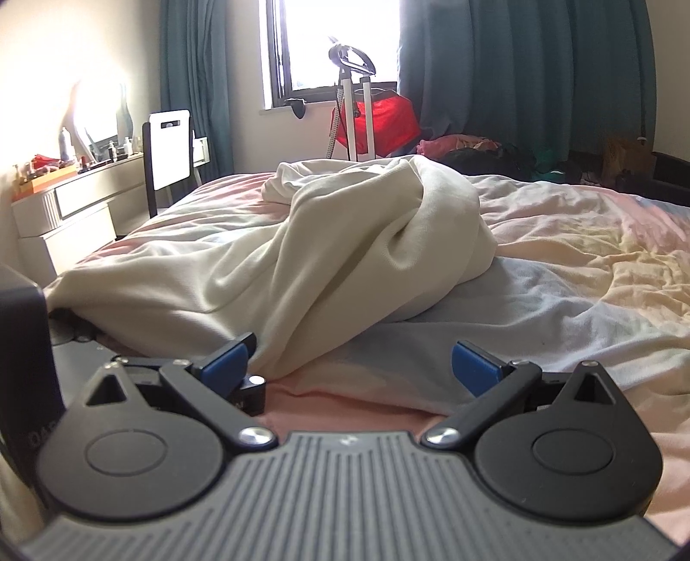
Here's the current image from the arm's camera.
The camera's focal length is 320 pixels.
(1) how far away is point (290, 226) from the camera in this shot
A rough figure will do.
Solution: 0.27 m
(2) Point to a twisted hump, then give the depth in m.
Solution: (431, 207), 0.30 m
